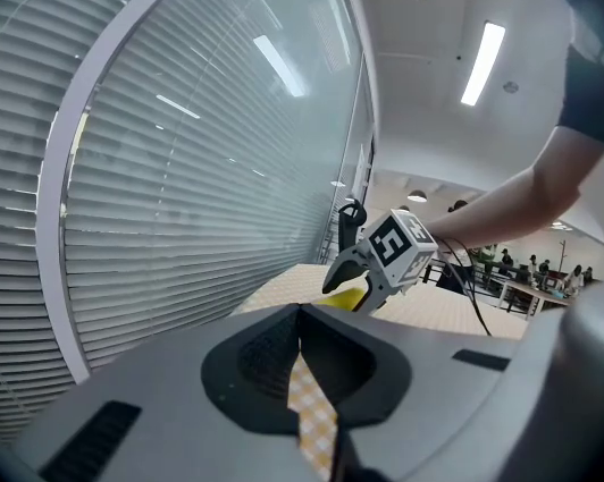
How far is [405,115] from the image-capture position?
97.67 inches

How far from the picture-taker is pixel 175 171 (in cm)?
23.1

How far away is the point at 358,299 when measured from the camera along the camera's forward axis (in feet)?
1.136

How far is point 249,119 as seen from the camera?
1.057 feet

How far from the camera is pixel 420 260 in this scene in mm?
197

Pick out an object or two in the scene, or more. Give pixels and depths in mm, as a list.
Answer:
- corn cob [345,297]: 342 mm

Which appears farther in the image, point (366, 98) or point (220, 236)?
point (366, 98)

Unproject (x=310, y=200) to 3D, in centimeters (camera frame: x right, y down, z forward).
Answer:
(4.0, -18.5, 76.0)

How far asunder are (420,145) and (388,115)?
2.841 ft

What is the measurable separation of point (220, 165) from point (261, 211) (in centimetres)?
19.0

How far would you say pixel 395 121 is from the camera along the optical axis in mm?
2571

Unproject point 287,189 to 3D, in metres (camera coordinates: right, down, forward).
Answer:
(-0.048, -0.175, 0.566)

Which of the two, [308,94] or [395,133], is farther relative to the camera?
[395,133]

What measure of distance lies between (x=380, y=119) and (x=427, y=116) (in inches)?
38.30

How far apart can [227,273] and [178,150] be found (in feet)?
1.033

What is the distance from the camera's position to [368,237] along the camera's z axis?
248 millimetres

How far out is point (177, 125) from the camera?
201 millimetres

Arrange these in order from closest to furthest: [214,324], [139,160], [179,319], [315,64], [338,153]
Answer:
[214,324], [139,160], [179,319], [315,64], [338,153]
